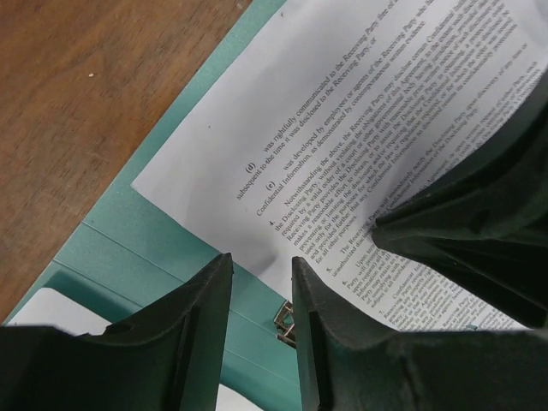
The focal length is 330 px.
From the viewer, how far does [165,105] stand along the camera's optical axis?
135mm

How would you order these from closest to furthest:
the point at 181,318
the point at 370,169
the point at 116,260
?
the point at 181,318 < the point at 116,260 < the point at 370,169

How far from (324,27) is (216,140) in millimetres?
67

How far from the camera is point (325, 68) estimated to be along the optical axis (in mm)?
147

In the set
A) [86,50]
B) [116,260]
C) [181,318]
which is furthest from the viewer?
[116,260]

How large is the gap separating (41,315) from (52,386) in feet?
0.452

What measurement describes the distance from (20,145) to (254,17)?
0.104 meters

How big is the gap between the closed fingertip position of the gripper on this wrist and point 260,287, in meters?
0.026

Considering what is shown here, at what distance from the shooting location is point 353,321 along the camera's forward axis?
7.8 cm

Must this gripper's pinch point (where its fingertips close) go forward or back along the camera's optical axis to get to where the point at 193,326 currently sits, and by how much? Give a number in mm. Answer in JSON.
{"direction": "back", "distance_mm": 70}

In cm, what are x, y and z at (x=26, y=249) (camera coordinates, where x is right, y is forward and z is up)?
(-10.4, 13.6, -1.7)

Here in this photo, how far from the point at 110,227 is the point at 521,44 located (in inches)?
8.60

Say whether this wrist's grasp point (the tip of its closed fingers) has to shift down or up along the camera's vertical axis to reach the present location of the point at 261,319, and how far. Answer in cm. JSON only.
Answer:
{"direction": "down", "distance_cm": 3.4}

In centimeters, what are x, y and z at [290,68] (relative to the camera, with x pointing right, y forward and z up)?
(0.5, 14.3, 6.0)

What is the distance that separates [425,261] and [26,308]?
177 mm

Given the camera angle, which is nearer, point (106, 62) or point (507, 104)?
point (106, 62)

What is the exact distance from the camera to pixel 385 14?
0.147 metres

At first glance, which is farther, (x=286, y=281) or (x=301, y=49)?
(x=286, y=281)

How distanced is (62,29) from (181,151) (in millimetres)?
59

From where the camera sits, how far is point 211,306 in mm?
98

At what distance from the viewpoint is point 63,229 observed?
0.451ft

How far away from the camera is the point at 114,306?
0.496ft

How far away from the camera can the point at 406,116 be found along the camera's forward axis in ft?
0.537

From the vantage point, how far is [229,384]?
18.0cm

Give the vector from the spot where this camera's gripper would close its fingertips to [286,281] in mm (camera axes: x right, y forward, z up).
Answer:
(12, 23, -13)

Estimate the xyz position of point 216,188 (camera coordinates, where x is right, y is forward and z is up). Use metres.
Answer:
(-0.028, 0.149, 0.009)

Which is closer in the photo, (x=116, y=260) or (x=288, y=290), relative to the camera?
(x=116, y=260)
